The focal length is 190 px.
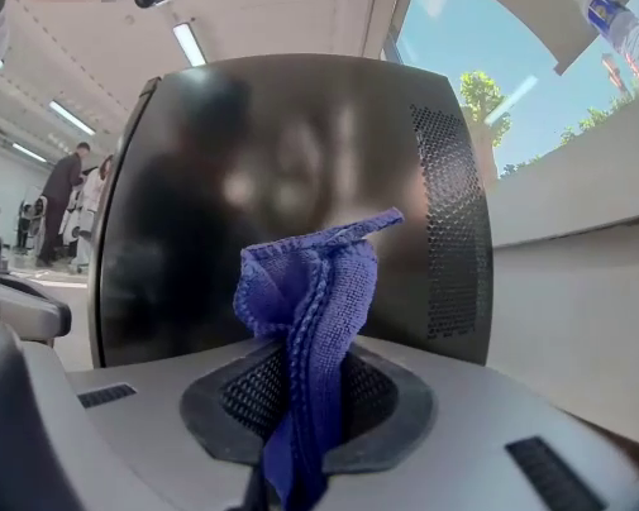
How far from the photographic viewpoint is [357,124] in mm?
141

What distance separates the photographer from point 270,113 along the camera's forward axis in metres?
0.137

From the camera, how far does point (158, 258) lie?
0.410ft

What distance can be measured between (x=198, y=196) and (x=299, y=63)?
6.84 inches

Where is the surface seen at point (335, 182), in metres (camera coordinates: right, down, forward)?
(0.013, -0.055, 0.138)

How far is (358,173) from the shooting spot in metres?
0.140

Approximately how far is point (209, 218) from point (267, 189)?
0.050m

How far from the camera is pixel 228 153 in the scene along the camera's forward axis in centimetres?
13.3

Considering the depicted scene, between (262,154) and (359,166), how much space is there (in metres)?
0.079

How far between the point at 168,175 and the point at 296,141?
11.5cm

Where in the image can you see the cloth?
(306, 292)

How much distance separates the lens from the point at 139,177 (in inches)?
4.87

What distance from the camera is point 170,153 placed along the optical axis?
0.128m

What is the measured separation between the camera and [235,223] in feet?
0.433

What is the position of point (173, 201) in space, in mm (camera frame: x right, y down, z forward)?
(-119, -42, 127)
